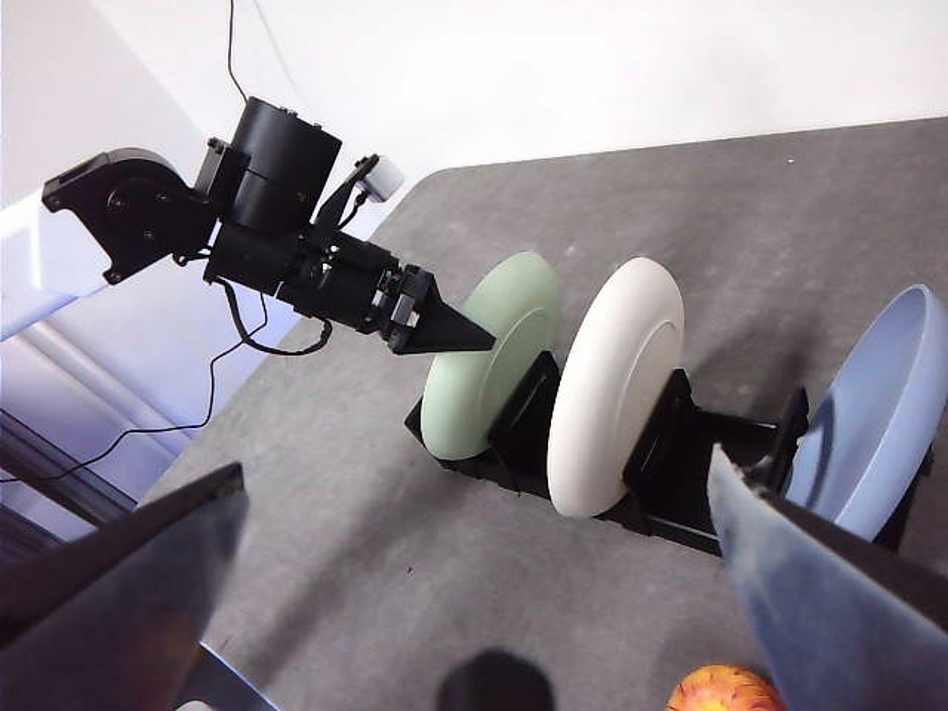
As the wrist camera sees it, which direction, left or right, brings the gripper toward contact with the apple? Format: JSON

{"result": "right"}

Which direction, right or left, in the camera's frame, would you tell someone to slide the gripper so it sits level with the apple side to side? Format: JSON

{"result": "right"}

